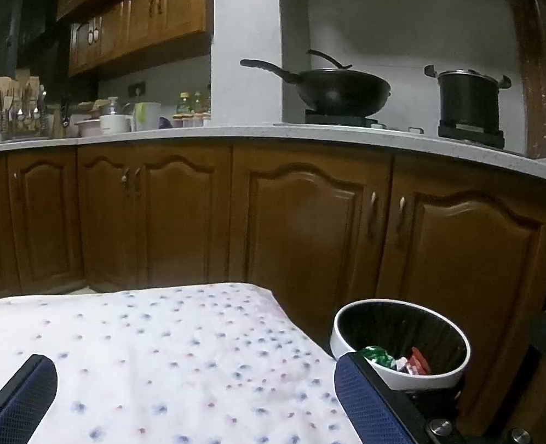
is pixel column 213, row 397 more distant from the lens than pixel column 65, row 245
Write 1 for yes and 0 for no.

0

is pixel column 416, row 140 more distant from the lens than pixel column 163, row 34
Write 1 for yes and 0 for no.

0

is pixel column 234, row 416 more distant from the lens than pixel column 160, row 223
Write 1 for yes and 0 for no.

0

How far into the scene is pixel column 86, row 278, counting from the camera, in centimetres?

151.4

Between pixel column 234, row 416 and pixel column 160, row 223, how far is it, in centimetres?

98.0

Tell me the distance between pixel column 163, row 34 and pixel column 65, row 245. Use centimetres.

112.6

